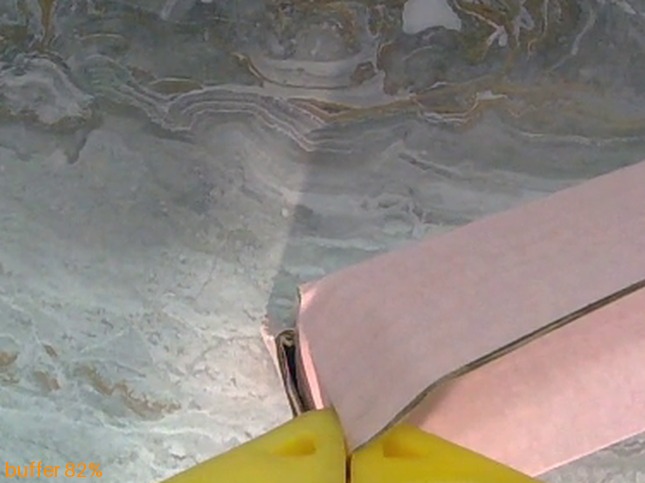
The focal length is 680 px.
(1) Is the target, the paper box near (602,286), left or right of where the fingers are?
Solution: Pretty sure it's right.
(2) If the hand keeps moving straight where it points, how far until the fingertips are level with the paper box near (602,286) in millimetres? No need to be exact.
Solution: Close to 30 millimeters.
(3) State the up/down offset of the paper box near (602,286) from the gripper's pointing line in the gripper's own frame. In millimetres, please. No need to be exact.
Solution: 8 millimeters up in the tool frame.
